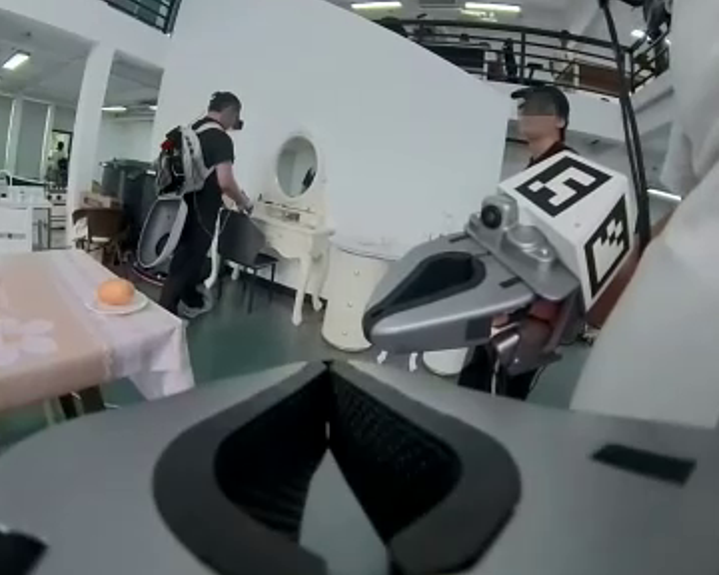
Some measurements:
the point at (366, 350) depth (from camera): 7 ft.
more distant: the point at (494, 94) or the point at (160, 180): The point at (494, 94).
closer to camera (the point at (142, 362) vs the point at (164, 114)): The point at (142, 362).
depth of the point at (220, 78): 8 ft.
